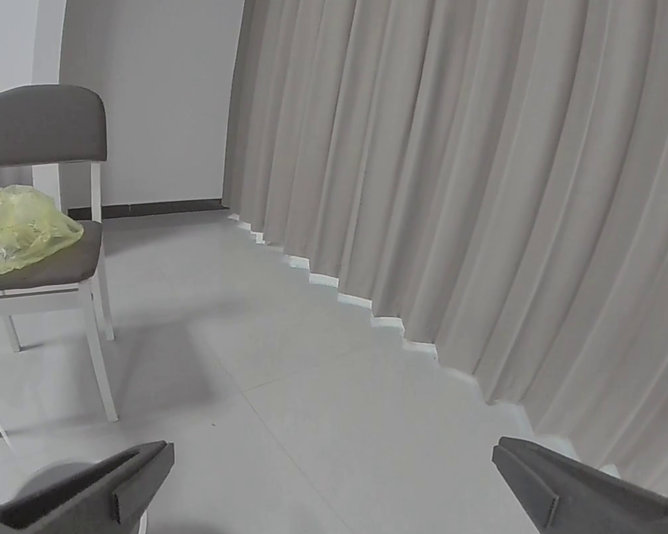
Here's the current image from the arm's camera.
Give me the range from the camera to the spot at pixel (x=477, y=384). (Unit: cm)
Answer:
116.2
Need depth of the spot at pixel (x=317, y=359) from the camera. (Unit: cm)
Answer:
117.3
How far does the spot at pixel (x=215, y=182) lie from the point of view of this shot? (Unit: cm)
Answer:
248.5
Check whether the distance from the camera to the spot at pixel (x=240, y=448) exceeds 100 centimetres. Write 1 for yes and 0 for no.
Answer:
0
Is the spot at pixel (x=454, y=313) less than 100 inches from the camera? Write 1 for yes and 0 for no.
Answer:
1
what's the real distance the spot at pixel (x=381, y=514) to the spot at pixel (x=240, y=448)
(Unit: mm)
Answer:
379
